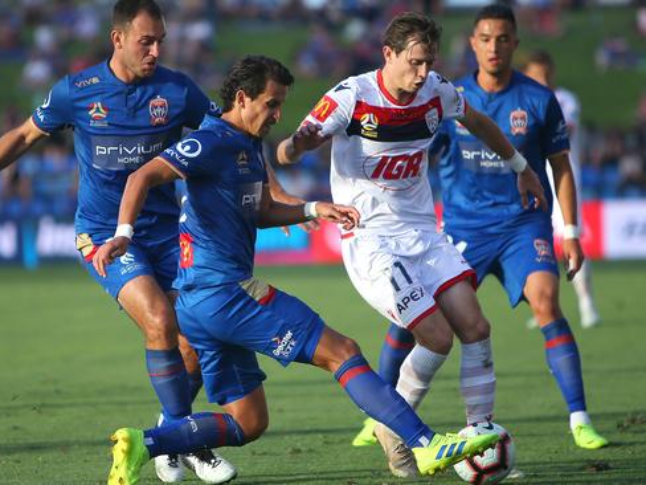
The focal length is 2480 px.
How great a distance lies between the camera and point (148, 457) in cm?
1197

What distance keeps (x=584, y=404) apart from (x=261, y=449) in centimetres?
205

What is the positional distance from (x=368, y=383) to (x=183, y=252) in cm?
120

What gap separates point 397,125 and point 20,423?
4833 millimetres

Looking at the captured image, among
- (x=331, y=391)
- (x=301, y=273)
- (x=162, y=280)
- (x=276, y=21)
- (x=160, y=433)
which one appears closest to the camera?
(x=160, y=433)

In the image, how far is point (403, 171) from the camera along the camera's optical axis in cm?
1426

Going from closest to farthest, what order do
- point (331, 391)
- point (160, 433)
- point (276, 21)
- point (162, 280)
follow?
point (160, 433)
point (162, 280)
point (331, 391)
point (276, 21)

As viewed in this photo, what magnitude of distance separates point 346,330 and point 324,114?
14210 millimetres

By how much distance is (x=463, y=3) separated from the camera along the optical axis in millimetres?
78561

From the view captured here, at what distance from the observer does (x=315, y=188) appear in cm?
4878

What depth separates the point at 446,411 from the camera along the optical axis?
1811 cm

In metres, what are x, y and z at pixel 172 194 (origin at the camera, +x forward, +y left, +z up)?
(15.26, 0.93, 0.30)

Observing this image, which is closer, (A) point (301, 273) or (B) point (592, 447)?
(B) point (592, 447)

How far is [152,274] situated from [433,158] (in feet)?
12.9

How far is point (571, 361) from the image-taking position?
51.9 ft

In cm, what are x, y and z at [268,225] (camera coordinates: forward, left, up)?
(1272, 28, 9)

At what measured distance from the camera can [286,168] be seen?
51620mm

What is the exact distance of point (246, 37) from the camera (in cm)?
7298

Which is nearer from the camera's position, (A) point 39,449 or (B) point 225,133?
(B) point 225,133

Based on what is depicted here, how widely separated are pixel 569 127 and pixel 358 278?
11.0 m

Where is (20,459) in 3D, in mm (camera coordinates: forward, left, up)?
(14877, 1819, -1302)

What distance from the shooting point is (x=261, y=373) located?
42.2 ft

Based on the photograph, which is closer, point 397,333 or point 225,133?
point 225,133
